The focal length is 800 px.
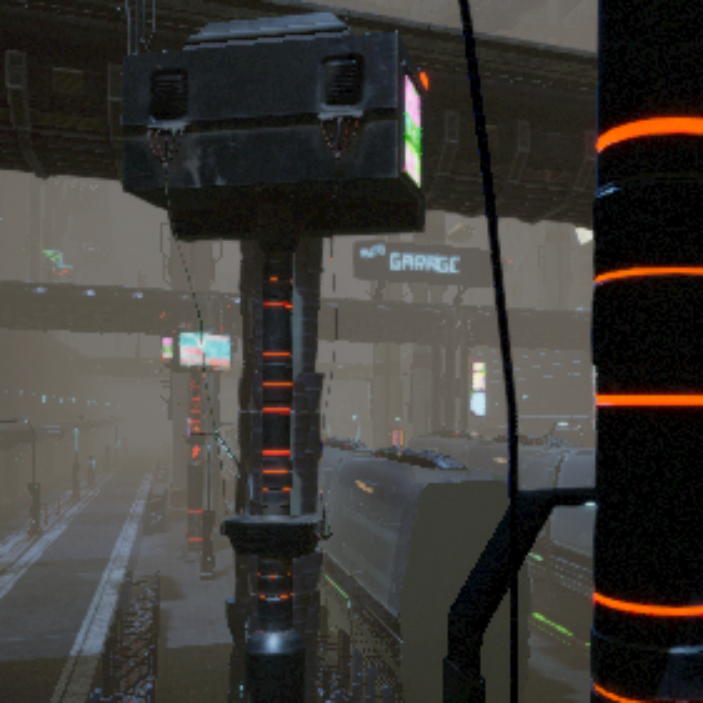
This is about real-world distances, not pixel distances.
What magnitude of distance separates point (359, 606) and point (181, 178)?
13.4 m

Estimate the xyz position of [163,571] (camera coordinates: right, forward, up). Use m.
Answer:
(-6.88, 30.86, -8.46)

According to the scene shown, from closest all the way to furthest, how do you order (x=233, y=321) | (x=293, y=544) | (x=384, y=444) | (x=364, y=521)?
(x=293, y=544) → (x=364, y=521) → (x=233, y=321) → (x=384, y=444)

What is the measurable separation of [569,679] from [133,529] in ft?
90.9

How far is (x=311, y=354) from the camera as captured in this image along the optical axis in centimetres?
1359

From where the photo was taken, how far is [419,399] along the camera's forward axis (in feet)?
180

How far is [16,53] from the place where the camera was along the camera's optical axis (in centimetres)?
1253

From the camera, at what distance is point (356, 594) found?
61.5 ft

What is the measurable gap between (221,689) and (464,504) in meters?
6.98

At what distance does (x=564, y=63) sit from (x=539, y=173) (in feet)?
6.15

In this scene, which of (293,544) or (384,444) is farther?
(384,444)

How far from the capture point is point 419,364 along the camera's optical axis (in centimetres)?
5496

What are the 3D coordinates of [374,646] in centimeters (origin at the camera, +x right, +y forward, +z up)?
(56, 1698, -645)

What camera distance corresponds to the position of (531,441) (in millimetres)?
27327

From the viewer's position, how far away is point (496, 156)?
14370mm

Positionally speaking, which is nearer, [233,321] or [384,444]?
[233,321]

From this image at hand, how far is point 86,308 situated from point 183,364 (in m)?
10.7

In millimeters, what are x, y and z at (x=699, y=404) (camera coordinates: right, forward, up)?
(654, 1421, -101)

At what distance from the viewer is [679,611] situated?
139 cm

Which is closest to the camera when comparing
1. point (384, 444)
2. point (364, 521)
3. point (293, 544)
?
point (293, 544)

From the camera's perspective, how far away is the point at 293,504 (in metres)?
13.3

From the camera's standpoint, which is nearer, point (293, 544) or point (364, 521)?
point (293, 544)

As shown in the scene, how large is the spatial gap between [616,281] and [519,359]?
68.1m
